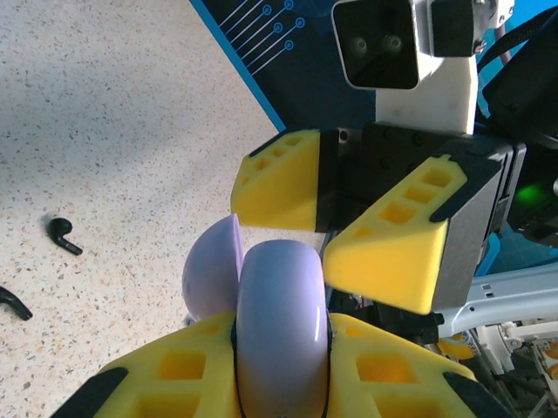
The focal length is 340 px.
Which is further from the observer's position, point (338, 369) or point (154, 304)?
point (154, 304)

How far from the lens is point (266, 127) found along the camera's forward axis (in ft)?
2.042

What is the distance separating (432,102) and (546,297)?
347 millimetres

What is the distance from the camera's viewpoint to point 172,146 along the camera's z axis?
399mm

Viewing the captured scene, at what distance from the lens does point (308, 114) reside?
69.1 centimetres

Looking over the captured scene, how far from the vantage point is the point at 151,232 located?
1.066 feet

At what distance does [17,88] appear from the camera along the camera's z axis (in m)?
0.280

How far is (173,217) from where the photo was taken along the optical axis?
35.5cm

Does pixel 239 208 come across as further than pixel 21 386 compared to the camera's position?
No

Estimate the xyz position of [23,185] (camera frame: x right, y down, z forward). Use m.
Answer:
(-0.191, -0.018, 0.252)

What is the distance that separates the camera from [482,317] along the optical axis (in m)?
0.395

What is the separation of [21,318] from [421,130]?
0.262m

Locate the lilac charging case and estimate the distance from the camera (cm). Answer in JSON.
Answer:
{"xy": [281, 314], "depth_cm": 6.7}

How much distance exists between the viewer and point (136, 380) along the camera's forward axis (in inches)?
2.37

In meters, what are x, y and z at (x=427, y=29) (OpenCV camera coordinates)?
(0.061, -0.074, 0.138)

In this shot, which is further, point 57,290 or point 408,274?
point 57,290

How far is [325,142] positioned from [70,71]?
29.0 centimetres

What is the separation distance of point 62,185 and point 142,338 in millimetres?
141
